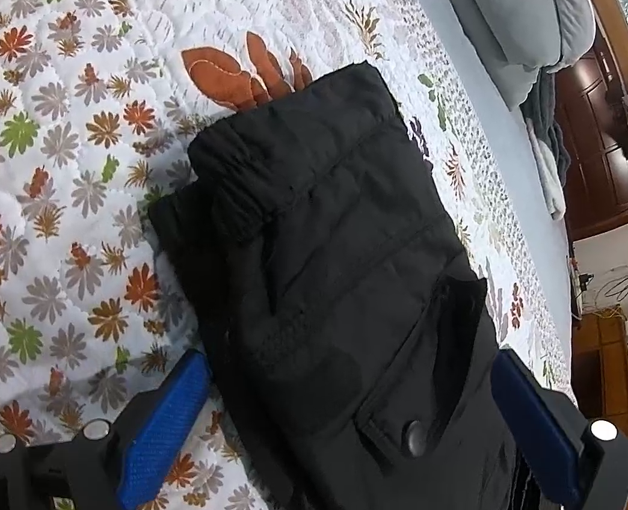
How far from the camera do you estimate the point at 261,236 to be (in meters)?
0.11

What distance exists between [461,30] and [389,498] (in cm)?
108.3

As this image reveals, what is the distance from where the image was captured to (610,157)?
4.758 ft

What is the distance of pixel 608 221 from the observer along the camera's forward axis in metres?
1.60

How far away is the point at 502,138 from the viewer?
806mm

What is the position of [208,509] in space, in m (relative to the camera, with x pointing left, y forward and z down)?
(0.041, 0.108, 0.092)

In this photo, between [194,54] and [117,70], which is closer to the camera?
[117,70]

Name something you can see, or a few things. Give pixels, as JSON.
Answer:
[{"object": "floral quilt", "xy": [46, 114]}]

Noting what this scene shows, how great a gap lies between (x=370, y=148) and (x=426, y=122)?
0.962 feet

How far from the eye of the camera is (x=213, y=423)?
0.394 feet

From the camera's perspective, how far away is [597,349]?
1.82 meters

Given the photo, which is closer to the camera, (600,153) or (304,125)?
(304,125)

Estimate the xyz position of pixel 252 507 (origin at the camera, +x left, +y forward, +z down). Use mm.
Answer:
(27, 121, 100)

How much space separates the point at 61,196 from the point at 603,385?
2.48 metres

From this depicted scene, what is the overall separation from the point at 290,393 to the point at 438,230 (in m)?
0.13

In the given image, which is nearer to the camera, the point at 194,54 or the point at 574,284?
the point at 194,54

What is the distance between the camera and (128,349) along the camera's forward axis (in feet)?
0.35

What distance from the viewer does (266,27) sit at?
0.620 ft
